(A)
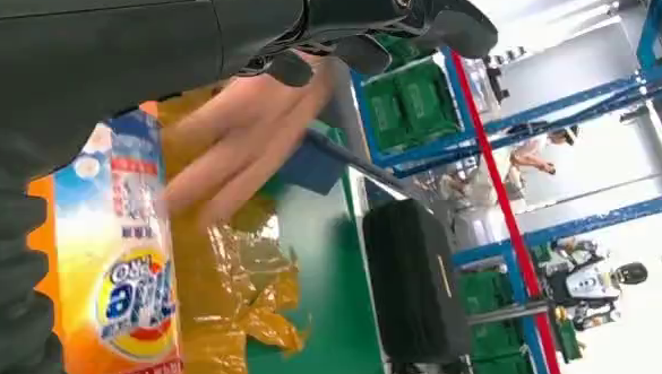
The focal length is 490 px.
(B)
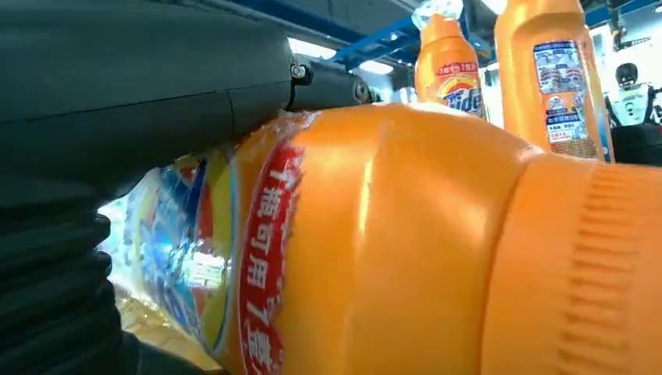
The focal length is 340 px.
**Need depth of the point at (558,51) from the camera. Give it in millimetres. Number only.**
330

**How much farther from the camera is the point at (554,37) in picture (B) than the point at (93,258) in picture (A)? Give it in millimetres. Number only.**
55

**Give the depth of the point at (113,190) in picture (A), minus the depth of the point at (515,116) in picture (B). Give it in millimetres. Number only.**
-55

